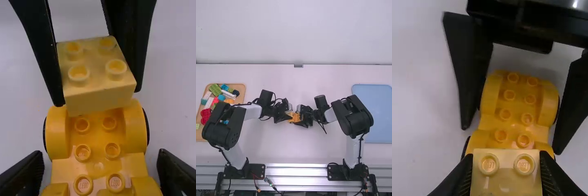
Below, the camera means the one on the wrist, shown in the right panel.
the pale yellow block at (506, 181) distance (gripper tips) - 0.6 in
